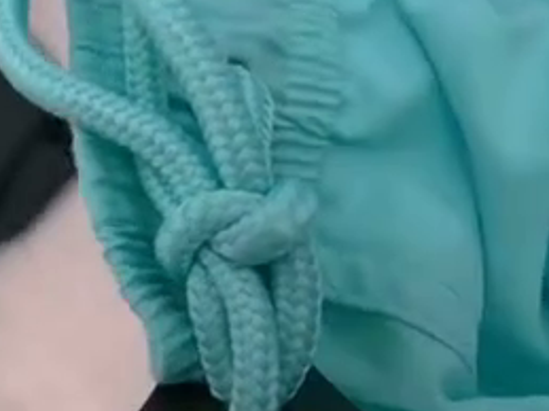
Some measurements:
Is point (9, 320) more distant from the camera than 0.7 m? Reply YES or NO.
NO
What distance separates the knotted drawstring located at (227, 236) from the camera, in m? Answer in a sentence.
Its depth is about 0.084 m.
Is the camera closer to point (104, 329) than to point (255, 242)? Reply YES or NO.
NO
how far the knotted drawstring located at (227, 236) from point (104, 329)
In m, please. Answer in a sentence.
My estimate is 0.232 m.
